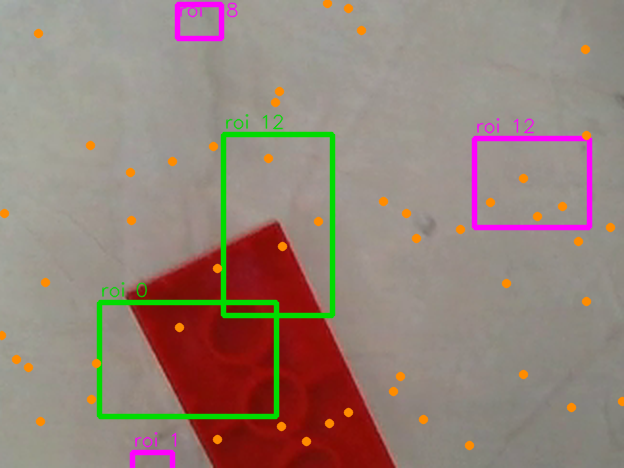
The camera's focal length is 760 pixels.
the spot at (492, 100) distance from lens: 18.1 cm.
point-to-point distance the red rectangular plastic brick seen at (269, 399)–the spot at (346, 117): 6.7 cm.
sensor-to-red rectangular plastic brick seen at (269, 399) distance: 14.1 cm.
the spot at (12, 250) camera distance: 15.4 cm.
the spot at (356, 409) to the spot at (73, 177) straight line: 7.5 cm.
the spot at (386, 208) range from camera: 17.3 cm.
